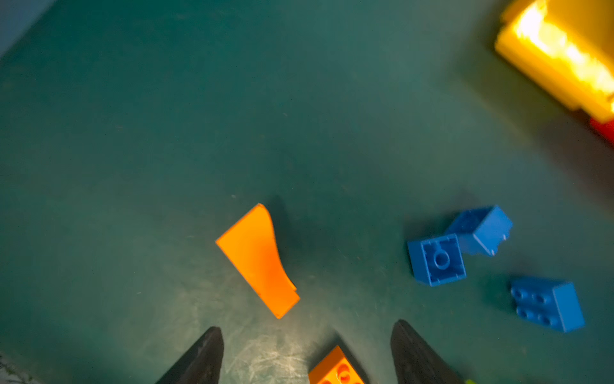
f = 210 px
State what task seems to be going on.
Picking up toy bricks
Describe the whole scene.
A dark green surface holds several small blue toy bricks on the right and an orange piece with a curved side near the middle. Two dark gripper fingers reach in from the bottom edge, with an orange studded brick between them. A shiny yellow object is partly visible in the top right corner, with a bit of red beneath it.
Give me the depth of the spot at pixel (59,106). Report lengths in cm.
17.1 centimetres.
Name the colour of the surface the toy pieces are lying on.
Dark green
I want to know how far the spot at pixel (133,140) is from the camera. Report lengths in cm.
17.4 centimetres.
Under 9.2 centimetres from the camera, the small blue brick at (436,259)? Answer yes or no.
No.
